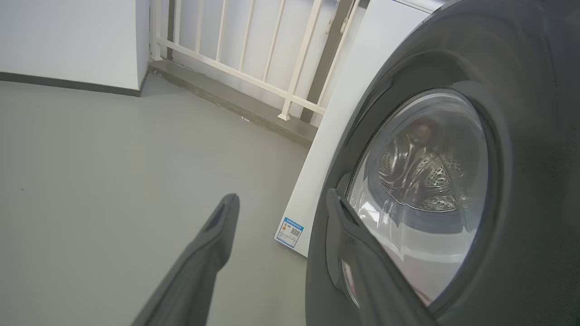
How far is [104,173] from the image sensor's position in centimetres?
68.7

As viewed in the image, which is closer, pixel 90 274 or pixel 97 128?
pixel 90 274

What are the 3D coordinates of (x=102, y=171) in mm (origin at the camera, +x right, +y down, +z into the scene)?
(-597, 44, 693)

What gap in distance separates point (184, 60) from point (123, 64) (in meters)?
0.42

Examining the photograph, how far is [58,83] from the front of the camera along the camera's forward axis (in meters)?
1.00

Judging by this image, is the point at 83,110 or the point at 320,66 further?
the point at 320,66

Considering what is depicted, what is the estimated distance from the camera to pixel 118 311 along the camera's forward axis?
419 mm

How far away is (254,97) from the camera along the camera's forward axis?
4.620 ft

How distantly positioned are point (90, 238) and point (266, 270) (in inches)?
17.27

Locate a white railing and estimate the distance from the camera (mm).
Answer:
(292, 98), 1233 mm

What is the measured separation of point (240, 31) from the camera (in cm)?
118.5

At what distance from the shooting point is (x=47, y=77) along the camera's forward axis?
3.203 ft

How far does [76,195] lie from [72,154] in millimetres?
205

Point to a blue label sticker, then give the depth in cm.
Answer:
[292, 232], 63.4 cm

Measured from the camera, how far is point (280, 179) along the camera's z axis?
96.2 cm

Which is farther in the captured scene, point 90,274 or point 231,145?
point 231,145

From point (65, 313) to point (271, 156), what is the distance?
83.7 cm

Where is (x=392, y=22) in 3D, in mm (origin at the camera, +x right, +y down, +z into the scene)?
(171, -224, 358)

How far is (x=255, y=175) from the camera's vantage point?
0.92 meters
